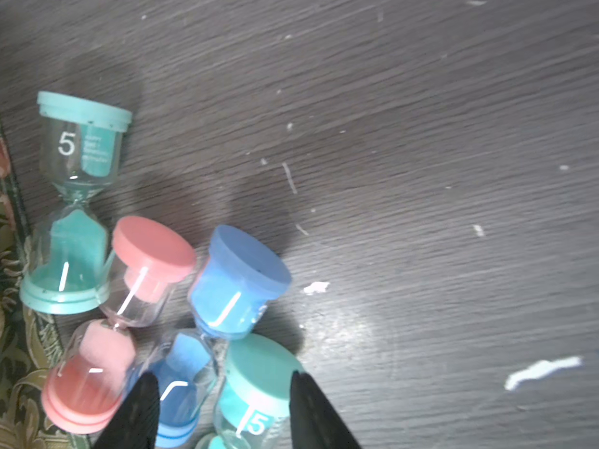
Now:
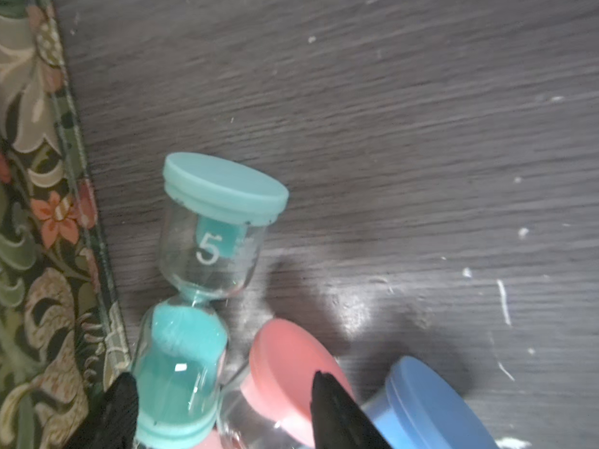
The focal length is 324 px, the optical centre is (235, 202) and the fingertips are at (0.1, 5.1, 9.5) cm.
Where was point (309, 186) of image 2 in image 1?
[157, 117]
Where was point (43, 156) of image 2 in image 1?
out of view
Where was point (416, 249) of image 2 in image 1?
[230, 150]
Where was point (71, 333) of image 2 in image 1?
out of view
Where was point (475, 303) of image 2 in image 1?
[273, 182]
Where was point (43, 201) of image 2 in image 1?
out of view
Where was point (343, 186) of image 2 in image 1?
[178, 114]
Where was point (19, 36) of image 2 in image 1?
out of view
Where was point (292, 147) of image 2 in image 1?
[142, 92]
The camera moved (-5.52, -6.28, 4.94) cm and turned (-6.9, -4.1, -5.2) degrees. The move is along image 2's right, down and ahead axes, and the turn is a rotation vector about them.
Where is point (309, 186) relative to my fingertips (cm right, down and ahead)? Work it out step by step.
In image 1: (157, 117)
Lens distortion: small
Without the rotation = (157, 117) rotated by (6.9, 4.1, 5.2) degrees = (188, 69)
Parallax in x = 188 − 309 = -121 px
Pixels from centre = 188 − 235 = -47 px
Depth = (focal length × move right − pixels from centre × move ahead) / parallax = (324 × (-5.52) − (-47) × 4.94) / (-121) = (-1788.48 − (-232.18)) / (-121) = -1556.3 / (-121) = 12.9 cm
Right of the camera = (x − centre x) × depth / focal length = (309 − 235) × 12.9 / 324 = 2.9 cm
Down from the camera = (y − centre y) × depth / focal length = (186 − 202) × 12.9 / 324 = -0.6 cm
From the fingertips = (right, down, depth) − fingertips = (2.9, -0.6, 12.9) − (0.1, 5.1, 9.5) = (2.8, -5.7, 3.4) cm
Between the fingers? no
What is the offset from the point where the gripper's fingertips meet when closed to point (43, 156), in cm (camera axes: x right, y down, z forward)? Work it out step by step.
In image 1: out of view, so can't triangulate
Depth ≈ 14.6 cm
Right of the camera ≈ -8.7 cm
Down from the camera ≈ -1.9 cm
From the fingertips = (right, down, depth) − fingertips = (-8.7, -1.9, 14.6) − (0.1, 5.1, 9.5) = (-8.8, -7.0, 5.1) cm
Between the fingers? no
